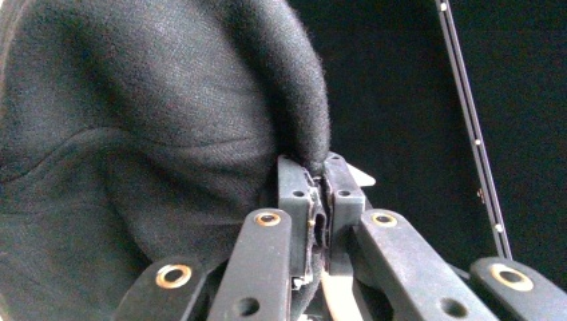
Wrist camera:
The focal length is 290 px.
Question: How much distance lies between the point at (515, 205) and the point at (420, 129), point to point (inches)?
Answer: 16.8 in

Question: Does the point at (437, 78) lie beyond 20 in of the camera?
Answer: Yes

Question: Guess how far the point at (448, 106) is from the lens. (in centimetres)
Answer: 112.8 cm

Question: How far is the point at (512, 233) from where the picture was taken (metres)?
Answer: 1.046 m

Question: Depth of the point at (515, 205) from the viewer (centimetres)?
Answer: 103.4 cm

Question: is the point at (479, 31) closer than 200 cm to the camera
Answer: Yes

